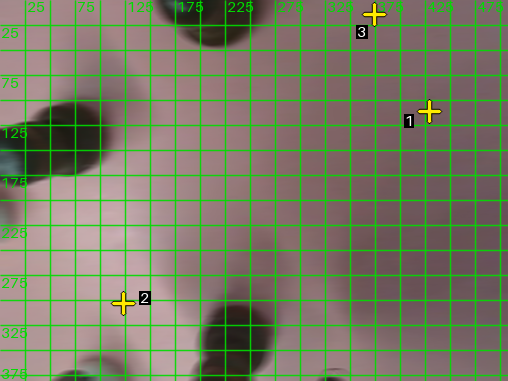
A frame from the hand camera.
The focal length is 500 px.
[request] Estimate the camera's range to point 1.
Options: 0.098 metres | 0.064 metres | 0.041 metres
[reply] 0.098 metres
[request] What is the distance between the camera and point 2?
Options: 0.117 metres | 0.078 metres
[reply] 0.117 metres
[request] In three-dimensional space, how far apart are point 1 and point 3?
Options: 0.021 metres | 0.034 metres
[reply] 0.021 metres
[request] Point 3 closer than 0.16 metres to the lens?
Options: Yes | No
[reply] Yes
